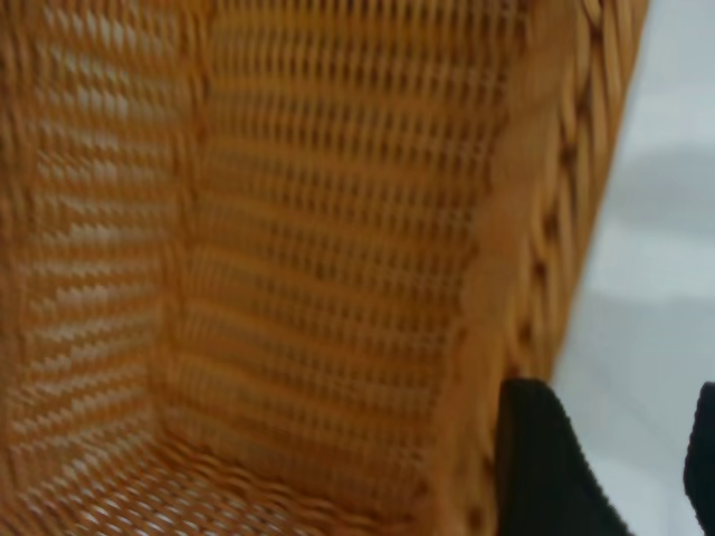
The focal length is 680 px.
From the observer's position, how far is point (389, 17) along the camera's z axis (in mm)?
238

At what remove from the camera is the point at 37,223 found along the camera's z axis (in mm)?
243

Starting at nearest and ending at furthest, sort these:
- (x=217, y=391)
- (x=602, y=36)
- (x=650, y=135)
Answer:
(x=602, y=36) < (x=650, y=135) < (x=217, y=391)

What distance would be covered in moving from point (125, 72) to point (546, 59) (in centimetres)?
15.2

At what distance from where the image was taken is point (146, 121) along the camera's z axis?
0.856 ft

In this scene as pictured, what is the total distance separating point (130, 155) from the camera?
0.853ft

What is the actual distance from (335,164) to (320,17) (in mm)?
52

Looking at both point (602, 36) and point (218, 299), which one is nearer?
point (602, 36)

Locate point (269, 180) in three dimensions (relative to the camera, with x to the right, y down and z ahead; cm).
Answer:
(-3.6, -3.7, 26.3)

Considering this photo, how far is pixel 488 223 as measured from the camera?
22.5cm

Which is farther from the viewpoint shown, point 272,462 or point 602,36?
point 272,462

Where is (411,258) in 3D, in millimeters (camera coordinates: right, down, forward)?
(17, -6, 249)

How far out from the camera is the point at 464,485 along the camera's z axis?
0.176 meters

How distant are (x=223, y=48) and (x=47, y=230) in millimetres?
94

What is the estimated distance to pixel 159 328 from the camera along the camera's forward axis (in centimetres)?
29.0

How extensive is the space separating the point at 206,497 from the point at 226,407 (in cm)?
3.6

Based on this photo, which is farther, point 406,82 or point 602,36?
point 406,82

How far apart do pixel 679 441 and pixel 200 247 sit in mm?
192

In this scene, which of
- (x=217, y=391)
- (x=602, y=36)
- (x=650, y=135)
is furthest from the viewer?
(x=217, y=391)

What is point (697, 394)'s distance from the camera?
0.749 ft

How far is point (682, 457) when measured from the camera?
233 millimetres

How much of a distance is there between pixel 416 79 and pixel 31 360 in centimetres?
17.3

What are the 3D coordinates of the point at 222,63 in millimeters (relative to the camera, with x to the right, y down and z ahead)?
(-54, -82, 265)
